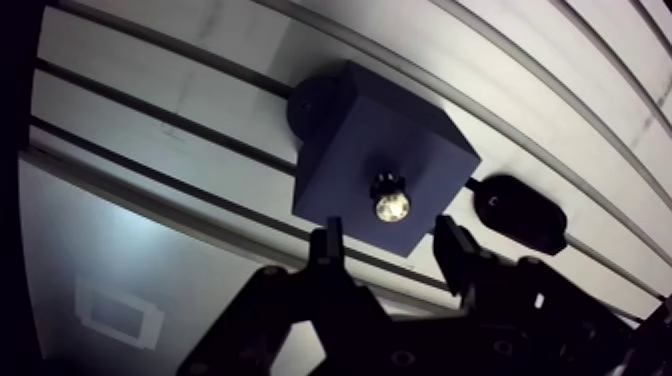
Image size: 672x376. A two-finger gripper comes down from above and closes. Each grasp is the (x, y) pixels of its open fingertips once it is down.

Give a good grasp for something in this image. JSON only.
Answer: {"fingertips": [[509, 240], [548, 188]]}

